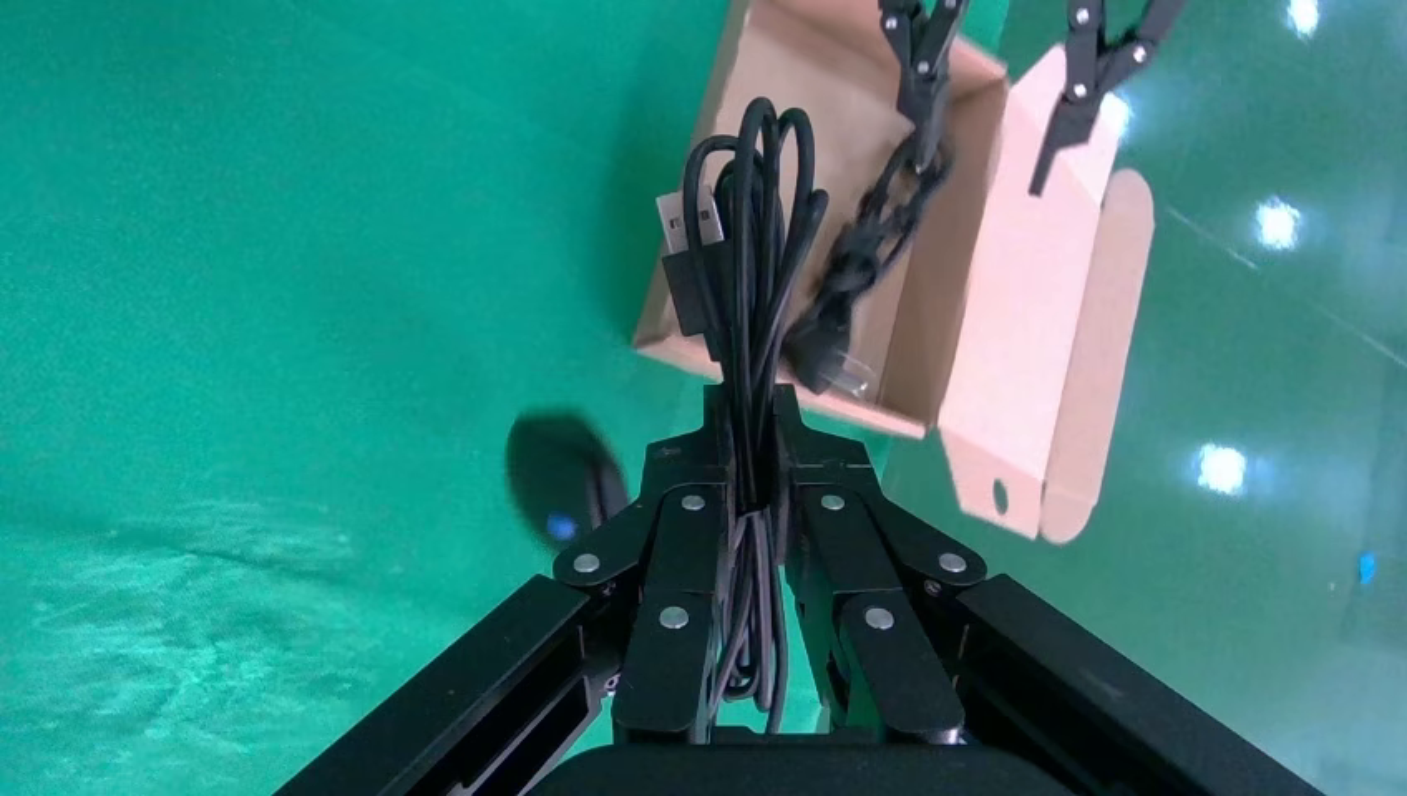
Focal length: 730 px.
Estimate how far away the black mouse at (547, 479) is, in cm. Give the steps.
True size ≈ 5.4 cm
Edges: (516, 500), (603, 442)
Apparent size = √((603 - 516)² + (500 - 442)²) = 105 px
Distance = focal length × true size / apparent size = 730 × 5.4 / 105 = 37.5 cm
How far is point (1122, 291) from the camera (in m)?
0.551
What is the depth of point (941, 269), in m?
0.454
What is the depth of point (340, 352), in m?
0.337
